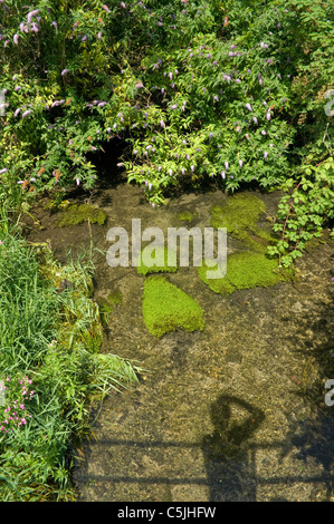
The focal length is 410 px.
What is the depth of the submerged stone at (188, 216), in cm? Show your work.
Edge pixels: (178, 216), (196, 216)
Real size: about 20.0 cm
Size in the image = 196 - 178 = 18 px
Depth = focal length * real size / size in the image = 410 * 20.0 / 18 = 455.6 cm
